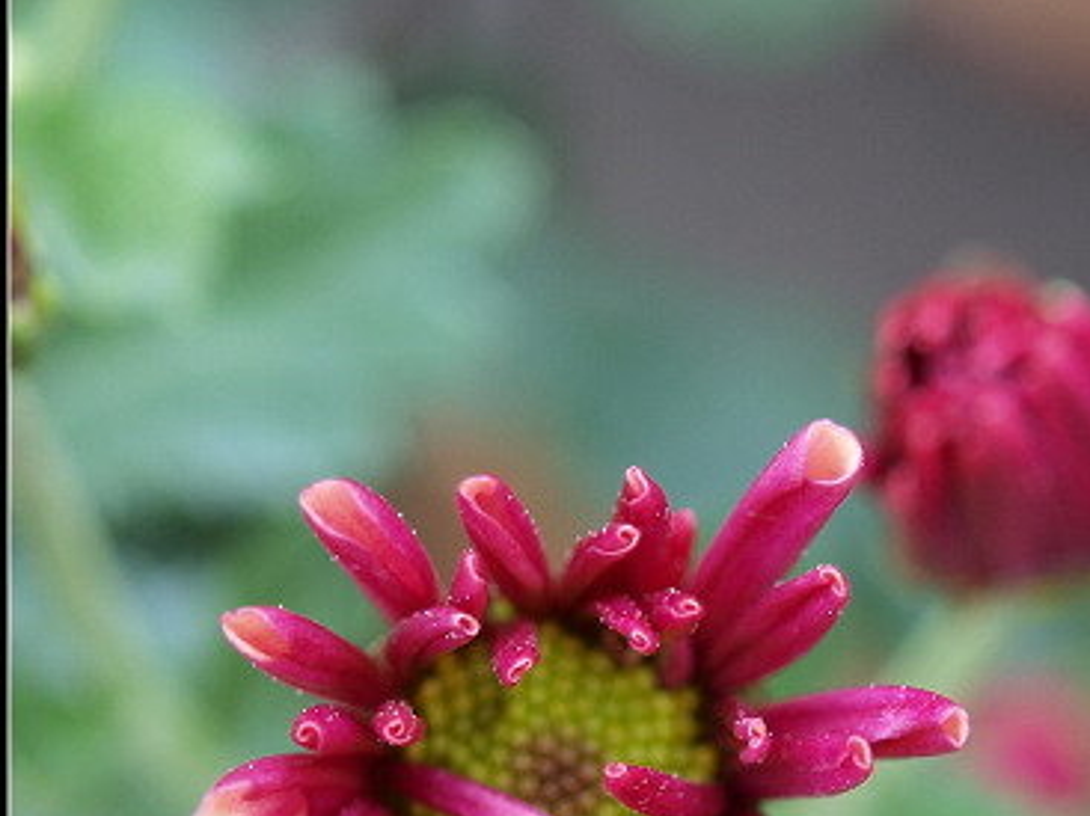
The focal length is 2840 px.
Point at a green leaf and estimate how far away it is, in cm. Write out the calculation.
Location: (313, 318)
Opposite edges: (99, 497), (527, 140)
Apparent size = sqrt((527 - 99)**2 + (497 - 140)**2) = 557 px
Actual size ~ 3.6 cm
Distance = focal length * actual size / apparent size = 2840 * 3.6 / 557 = 18.4 cm
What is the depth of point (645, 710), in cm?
13.3
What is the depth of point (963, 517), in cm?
15.0
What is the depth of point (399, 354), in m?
0.18
